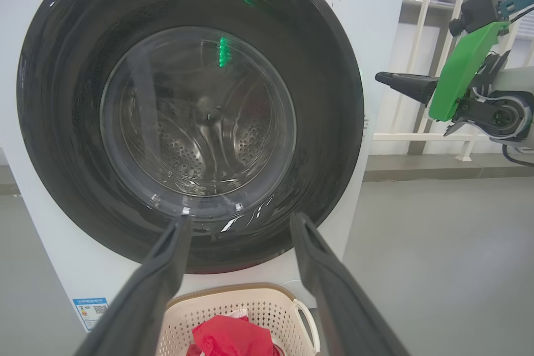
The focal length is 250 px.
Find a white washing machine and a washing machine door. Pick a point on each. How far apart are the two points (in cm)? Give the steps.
White washing machine: at (381, 30), depth: about 35.1 cm
Washing machine door: at (61, 127), depth: about 32.2 cm
Gap across the image: about 46.0 cm
Depth gap = 35.1 - 32.2 = 2.9 cm
Straight-line distance = sqrt(gap across the image^2 + depth gap^2) = sqrt(46.0^2 + 2.9^2) = 46.1 cm
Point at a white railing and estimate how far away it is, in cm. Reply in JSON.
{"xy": [432, 136], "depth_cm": 129.5}
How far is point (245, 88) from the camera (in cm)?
37.0
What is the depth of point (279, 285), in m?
0.510
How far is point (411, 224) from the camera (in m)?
0.934
